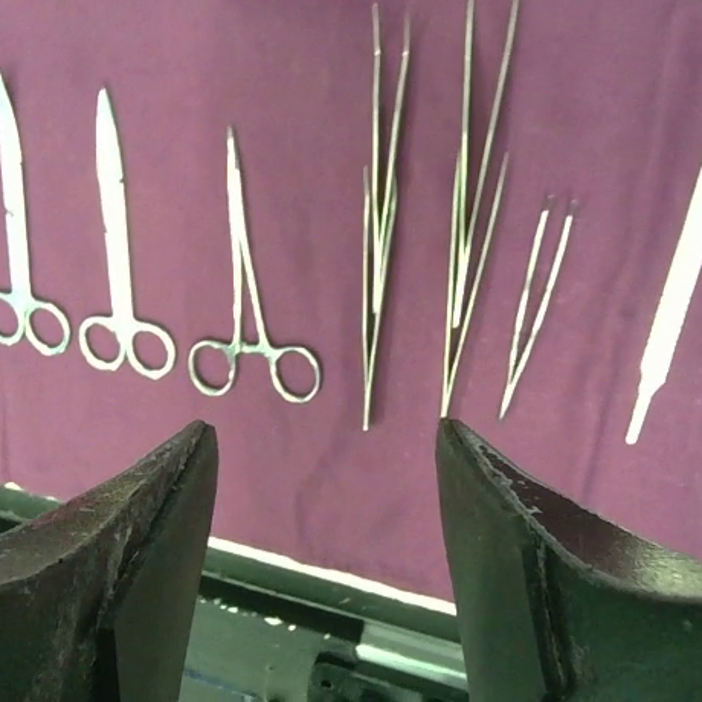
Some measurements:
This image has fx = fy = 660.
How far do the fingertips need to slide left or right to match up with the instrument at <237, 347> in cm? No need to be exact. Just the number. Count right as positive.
-5
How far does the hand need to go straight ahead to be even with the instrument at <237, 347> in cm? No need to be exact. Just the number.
12
